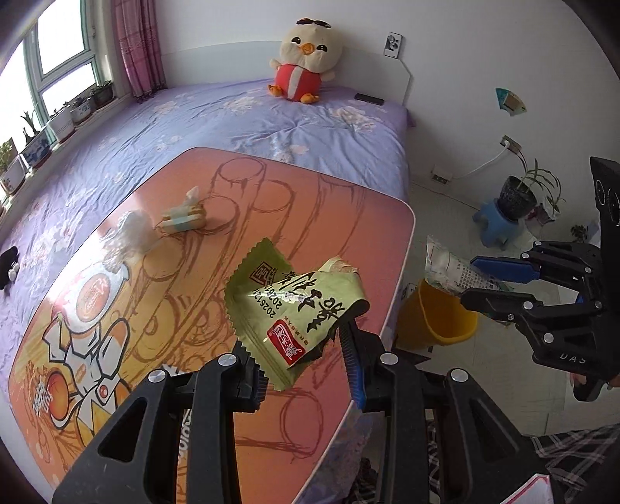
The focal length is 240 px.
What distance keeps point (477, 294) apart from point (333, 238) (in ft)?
0.473

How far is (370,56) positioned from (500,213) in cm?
118.3

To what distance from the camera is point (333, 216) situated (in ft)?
0.827

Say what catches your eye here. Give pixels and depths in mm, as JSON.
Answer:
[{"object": "green snack wrapper", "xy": [295, 306], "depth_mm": 80}, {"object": "orange table", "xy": [194, 248], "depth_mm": 223}, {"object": "yellow bin", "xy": [438, 314], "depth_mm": 757}, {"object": "small tissue pack", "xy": [184, 217], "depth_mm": 220}, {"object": "blue stool", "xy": [495, 226], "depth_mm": 1139}, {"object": "crumpled white tissue", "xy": [128, 233], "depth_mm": 186}]

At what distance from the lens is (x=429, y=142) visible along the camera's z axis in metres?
1.218

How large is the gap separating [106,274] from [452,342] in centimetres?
73.7

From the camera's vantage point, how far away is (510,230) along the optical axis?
3.559 feet

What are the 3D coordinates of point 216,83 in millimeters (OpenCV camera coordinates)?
(-650, -1197, 1258)

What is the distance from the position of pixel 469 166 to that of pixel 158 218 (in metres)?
1.664

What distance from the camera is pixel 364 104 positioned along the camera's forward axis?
1.036m

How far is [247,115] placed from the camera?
37.80 inches

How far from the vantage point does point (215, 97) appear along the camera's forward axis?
44.78 inches

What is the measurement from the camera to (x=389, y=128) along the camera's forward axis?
0.874 metres

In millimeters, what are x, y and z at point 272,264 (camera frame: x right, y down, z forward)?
(-16, 4, 104)

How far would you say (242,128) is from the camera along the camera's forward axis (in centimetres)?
89.0

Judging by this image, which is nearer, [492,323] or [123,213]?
[123,213]

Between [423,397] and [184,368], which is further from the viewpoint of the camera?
[184,368]
